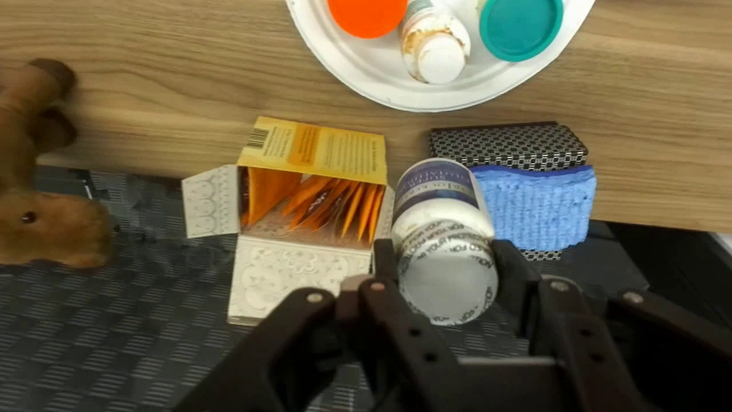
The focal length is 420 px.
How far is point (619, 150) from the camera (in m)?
0.380
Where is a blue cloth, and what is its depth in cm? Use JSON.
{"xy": [532, 209], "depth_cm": 31.6}
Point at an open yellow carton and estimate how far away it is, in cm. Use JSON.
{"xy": [315, 149], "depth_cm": 33.2}
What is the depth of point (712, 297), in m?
0.508
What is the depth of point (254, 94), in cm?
35.2
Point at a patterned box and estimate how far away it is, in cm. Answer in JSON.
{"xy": [505, 146], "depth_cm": 32.7}
